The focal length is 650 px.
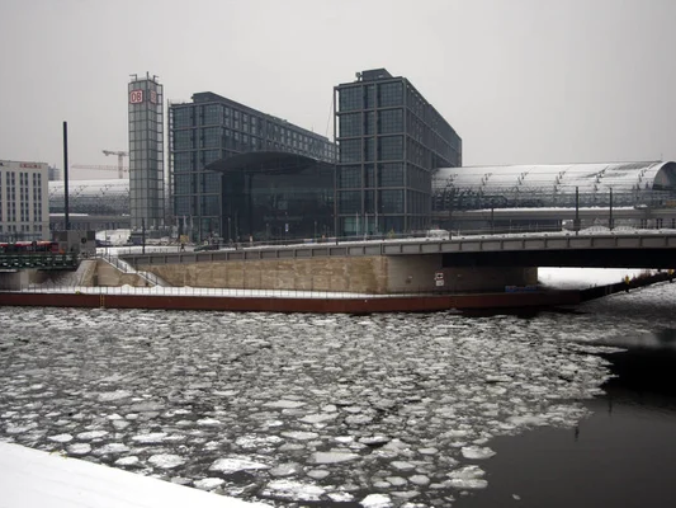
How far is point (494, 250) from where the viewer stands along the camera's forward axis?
56.8 metres

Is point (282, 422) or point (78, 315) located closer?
point (282, 422)

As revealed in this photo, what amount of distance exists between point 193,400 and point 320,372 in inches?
273

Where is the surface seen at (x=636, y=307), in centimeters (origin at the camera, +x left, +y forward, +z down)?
(-2474, 5410, 448)

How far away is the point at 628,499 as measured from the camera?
1624 cm

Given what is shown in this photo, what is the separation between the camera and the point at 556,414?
23.5m

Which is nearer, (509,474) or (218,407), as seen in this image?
(509,474)

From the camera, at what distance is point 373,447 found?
65.8 ft

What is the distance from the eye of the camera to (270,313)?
52.1m

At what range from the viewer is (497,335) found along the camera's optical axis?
40341 mm

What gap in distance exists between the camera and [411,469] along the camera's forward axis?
18271 millimetres

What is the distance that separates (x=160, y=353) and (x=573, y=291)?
3845cm

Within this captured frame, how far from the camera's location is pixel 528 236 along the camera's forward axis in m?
56.4

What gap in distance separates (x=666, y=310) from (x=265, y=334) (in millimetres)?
32668

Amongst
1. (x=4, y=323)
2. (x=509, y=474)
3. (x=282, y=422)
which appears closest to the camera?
(x=509, y=474)

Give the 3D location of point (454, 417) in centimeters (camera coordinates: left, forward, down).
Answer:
(-415, 2318, 580)

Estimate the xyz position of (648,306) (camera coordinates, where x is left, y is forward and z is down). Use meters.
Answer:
(-26.12, 54.79, 4.43)

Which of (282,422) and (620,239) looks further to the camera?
(620,239)

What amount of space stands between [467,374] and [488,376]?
3.36ft

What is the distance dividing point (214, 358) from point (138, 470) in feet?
52.7

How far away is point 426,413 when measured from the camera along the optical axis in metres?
23.7

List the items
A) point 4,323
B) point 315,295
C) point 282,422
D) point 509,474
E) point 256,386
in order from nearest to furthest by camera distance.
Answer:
point 509,474
point 282,422
point 256,386
point 4,323
point 315,295

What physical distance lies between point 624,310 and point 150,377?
39.0m
